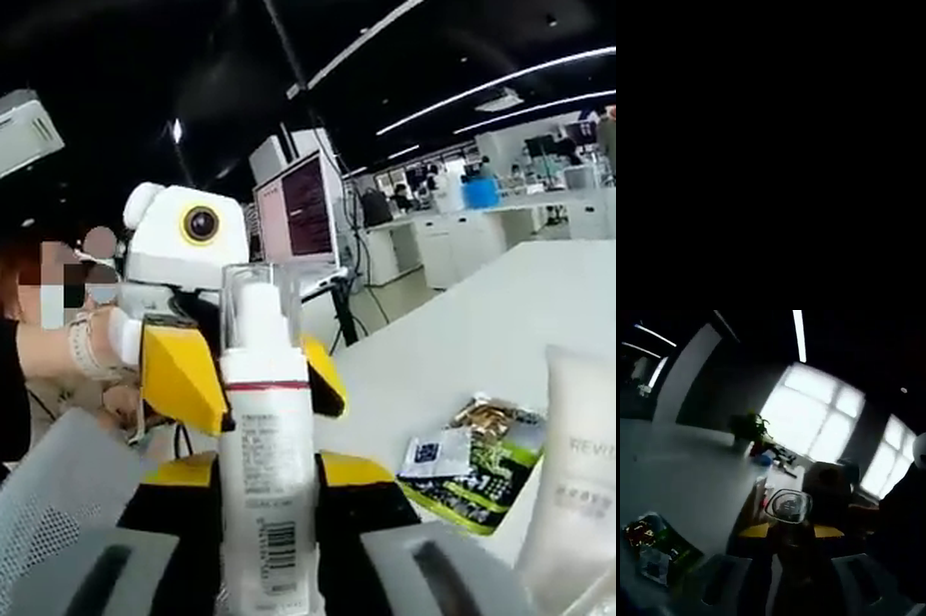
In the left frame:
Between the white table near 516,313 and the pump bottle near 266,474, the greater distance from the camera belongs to the white table.
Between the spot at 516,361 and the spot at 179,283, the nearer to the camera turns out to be the spot at 179,283.
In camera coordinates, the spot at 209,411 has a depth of 7.5 cm.
